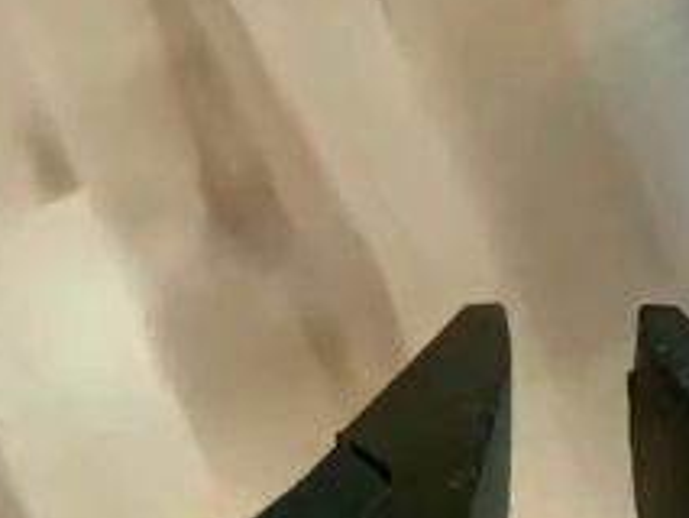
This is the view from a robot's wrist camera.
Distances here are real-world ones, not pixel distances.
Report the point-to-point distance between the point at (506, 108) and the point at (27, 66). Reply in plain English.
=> The actual distance between the point at (506, 108) and the point at (27, 66) is close to 122 mm.
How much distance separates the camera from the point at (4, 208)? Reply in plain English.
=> Seen from the camera, the point at (4, 208) lies at a depth of 276 mm.
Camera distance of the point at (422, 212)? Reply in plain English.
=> The point at (422, 212) sits 276 mm from the camera.
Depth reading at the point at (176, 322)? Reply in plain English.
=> From the lens, the point at (176, 322) is about 276 mm away.
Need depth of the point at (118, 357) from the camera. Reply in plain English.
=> From the viewpoint of this photo, the point at (118, 357) is 276 mm away.
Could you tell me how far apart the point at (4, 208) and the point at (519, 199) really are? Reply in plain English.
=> distance from the point at (4, 208) to the point at (519, 199) is roughly 130 mm
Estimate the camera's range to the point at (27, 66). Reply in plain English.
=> The range from the camera to the point at (27, 66) is 276 mm.
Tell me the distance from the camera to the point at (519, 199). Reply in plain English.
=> From where the picture was taken, the point at (519, 199) is about 275 mm away.
